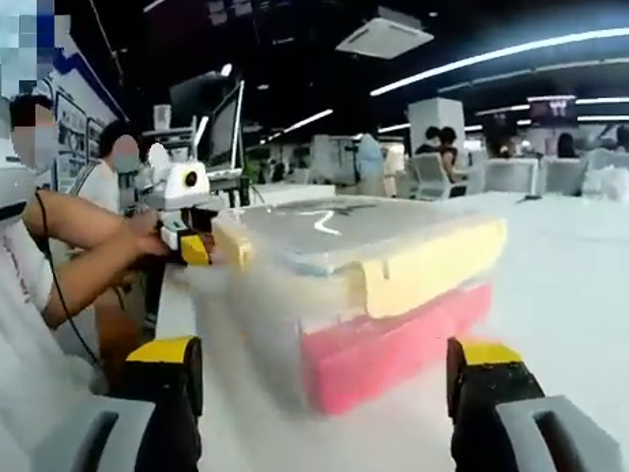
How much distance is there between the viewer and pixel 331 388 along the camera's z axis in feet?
0.42

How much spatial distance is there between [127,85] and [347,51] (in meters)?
3.35

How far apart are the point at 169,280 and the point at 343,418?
315mm

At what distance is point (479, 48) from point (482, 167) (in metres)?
2.87

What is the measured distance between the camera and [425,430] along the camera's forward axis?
11.4 centimetres

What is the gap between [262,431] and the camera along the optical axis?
125 millimetres

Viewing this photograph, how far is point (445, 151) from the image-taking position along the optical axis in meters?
2.64

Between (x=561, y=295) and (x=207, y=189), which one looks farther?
(x=207, y=189)

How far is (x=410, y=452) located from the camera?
0.10 metres

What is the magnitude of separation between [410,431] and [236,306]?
210mm

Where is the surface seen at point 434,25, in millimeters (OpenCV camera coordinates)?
(1506, -2614, 2697)

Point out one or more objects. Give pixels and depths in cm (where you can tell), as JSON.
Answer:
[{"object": "white table", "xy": [620, 291]}, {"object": "yellow clasp", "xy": [429, 263], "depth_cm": 13.5}, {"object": "lidded storage bin", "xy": [347, 291], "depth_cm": 12.2}]

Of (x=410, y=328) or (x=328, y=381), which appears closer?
(x=328, y=381)

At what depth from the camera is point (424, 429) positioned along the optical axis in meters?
0.12

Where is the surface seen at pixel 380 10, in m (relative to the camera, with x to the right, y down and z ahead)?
(0.720, -2.471, 2.427)

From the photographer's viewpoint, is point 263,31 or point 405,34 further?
point 405,34

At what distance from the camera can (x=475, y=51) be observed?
123.92 inches

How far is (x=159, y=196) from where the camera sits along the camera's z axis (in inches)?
13.60
